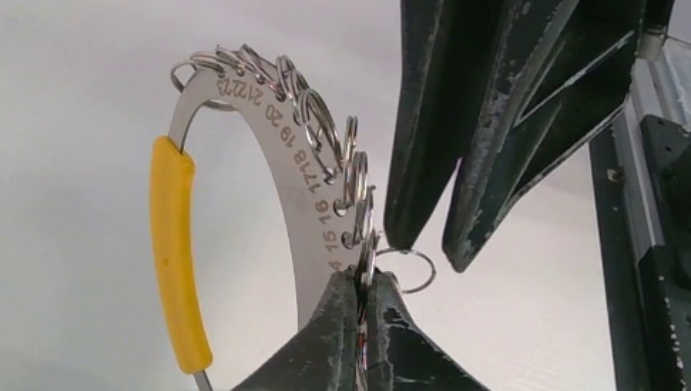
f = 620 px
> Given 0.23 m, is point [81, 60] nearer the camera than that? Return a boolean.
False
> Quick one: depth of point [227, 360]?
About 28.6 cm
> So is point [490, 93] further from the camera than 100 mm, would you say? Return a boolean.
True
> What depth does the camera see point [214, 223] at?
About 34.3 cm
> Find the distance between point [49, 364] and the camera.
About 26.6 cm
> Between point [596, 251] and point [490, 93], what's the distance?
About 30.0 cm
